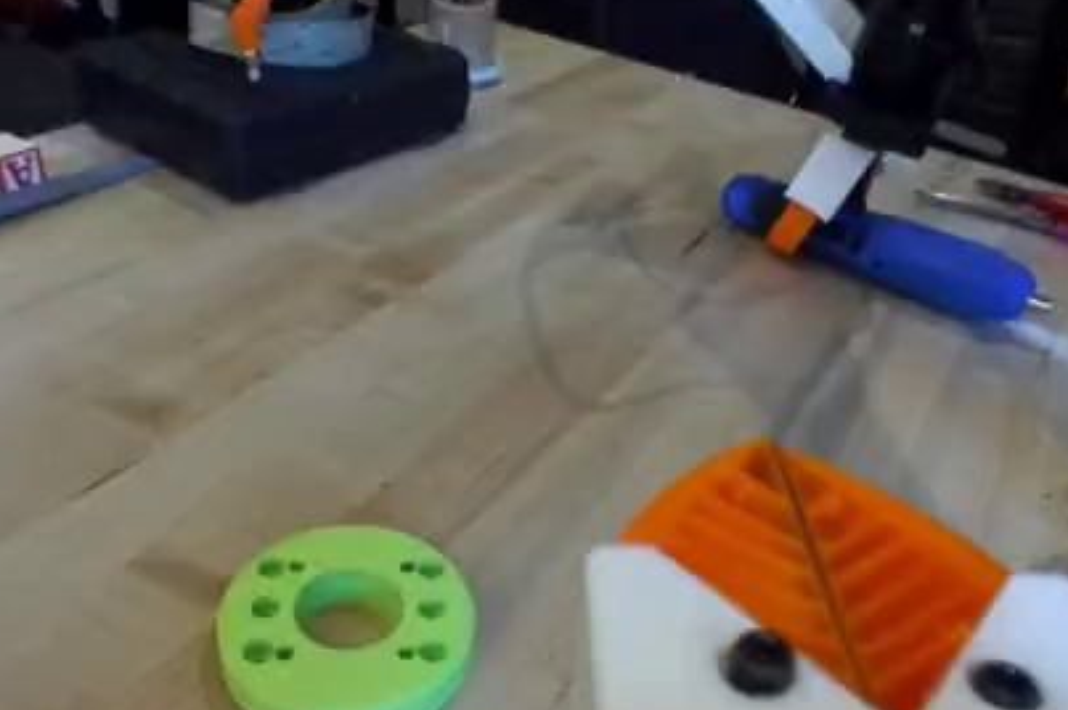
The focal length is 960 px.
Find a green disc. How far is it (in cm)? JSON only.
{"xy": [345, 629], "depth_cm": 35.2}
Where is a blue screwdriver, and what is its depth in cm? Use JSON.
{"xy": [928, 266], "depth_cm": 61.4}
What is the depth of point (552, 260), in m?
0.611
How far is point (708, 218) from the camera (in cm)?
69.0
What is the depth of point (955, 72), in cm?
54.5
